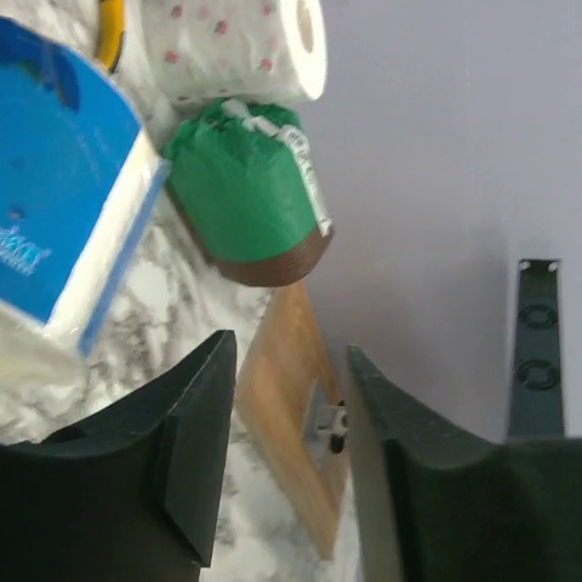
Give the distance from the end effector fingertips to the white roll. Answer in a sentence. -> The white roll lies roughly 11.0 inches from the fingertips.
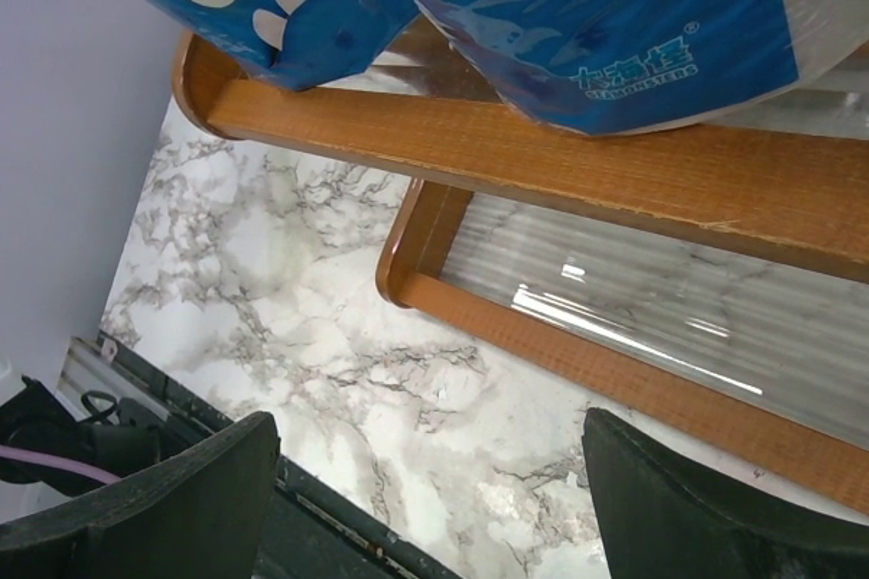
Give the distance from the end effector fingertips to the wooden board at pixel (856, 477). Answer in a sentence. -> The wooden board at pixel (856, 477) lies roughly 5.8 inches from the fingertips.
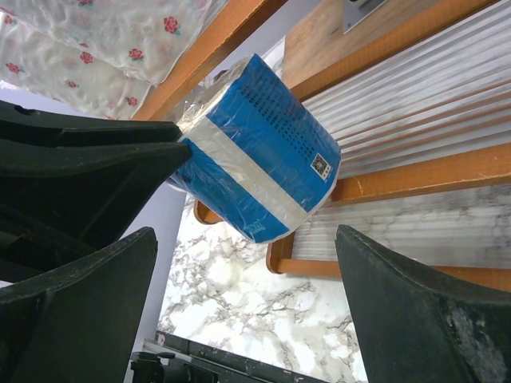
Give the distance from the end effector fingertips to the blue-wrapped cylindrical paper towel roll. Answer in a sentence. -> The blue-wrapped cylindrical paper towel roll lies roughly 2.6 inches from the fingertips.
